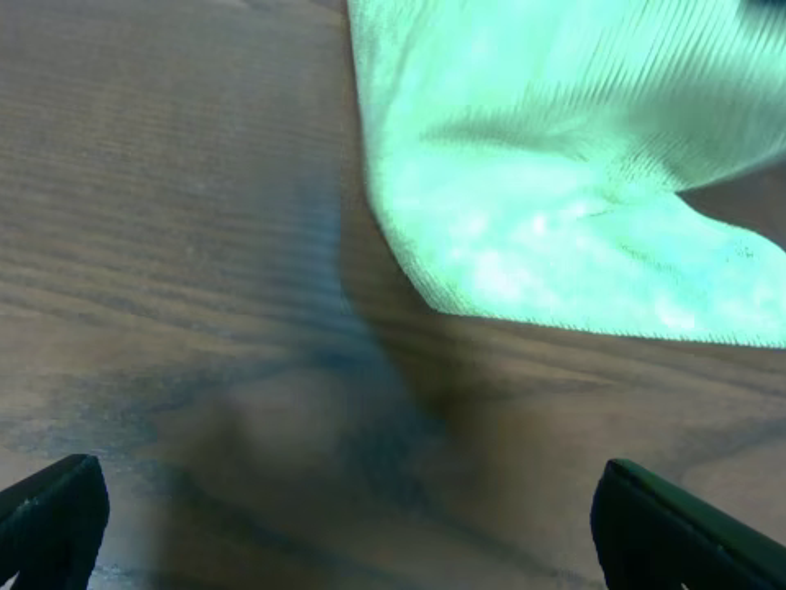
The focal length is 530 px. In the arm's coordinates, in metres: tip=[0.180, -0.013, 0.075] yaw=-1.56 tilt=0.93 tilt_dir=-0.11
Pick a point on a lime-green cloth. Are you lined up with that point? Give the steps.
Lime-green cloth: at (524, 210)
Where the gripper would land if lowered straight down: (294, 518)
Error right in the picture ≈ 0.090 m
Error up in the picture ≈ 0.123 m
Picture right, in the arm's axes = (cos(yaw), sin(yaw)) = (cos(-1.56), sin(-1.56)) = (0.011, -1.000)
Picture up, in the arm's axes = (-sin(yaw), cos(yaw)) = (1.000, 0.011)
Move = error right * picture right + error up * picture up = 0.090 * (0.011, -1.000) + 0.123 * (1.000, 0.011) = (0.124, -0.089) m
Goal = tip + move = (0.180, -0.013) + (0.124, -0.089) = (0.304, -0.102) m
Distance to move = sqrt(0.124^2 + (-0.089)^2) = 0.153 m
Lined up (within 0.02 m)? 0.153 >= 0.02, so no
